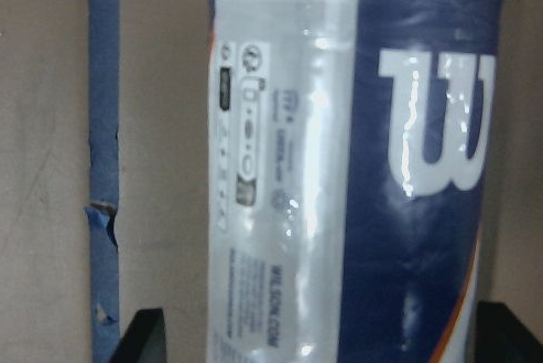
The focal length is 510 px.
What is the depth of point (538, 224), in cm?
18.9
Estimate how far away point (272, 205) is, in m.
0.112
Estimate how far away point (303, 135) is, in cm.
10.7
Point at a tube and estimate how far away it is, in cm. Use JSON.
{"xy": [365, 200], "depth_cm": 10.8}
